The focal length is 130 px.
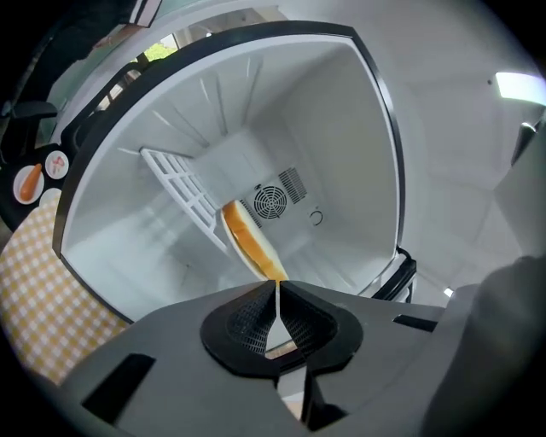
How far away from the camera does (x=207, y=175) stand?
244mm

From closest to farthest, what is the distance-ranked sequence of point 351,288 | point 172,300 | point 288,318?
point 288,318
point 172,300
point 351,288

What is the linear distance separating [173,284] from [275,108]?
396mm

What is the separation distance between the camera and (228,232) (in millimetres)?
140

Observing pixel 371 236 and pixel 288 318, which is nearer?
pixel 288 318

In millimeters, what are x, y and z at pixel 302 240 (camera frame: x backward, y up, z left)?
(-376, -65, -80)

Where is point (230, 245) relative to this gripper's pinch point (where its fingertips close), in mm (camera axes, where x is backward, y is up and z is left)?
(-28, 23, 58)

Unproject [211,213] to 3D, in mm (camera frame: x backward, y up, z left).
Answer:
(-154, 6, 82)

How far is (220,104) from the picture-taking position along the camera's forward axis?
0.102 meters

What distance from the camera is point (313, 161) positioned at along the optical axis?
0.883 ft

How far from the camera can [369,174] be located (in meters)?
0.166

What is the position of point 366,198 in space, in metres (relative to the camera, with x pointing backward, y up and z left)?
(-0.201, 0.036, -0.162)

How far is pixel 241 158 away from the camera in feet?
0.836

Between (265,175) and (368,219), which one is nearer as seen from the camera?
(368,219)

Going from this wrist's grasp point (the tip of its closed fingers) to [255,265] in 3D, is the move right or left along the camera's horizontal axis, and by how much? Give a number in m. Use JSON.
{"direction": "left", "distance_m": 0.032}

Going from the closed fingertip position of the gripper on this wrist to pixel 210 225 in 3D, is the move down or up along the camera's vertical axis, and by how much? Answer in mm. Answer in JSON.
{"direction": "up", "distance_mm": 46}

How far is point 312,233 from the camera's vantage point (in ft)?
1.237

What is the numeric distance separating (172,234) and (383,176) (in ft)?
1.382

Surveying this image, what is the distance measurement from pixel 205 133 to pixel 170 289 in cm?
26.9

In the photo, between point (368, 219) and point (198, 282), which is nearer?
point (368, 219)

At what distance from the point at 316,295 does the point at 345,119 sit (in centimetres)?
20.7

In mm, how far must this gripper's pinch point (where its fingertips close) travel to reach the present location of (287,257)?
270

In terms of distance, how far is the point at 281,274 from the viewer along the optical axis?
0.542ft

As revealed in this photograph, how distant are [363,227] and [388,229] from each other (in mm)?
62

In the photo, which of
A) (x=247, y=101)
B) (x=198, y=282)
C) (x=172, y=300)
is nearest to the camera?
(x=247, y=101)

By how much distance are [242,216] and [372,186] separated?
7.97 inches

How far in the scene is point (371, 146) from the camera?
13.5 centimetres
